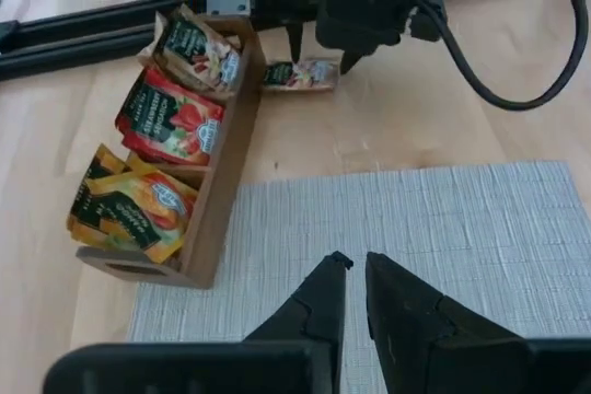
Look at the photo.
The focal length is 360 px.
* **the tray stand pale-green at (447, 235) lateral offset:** 9.0cm right
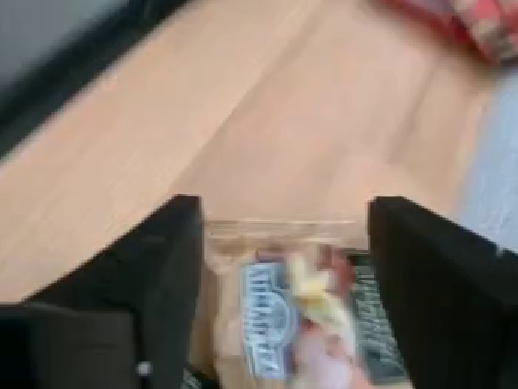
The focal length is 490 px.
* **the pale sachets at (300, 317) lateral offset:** 0.8cm right
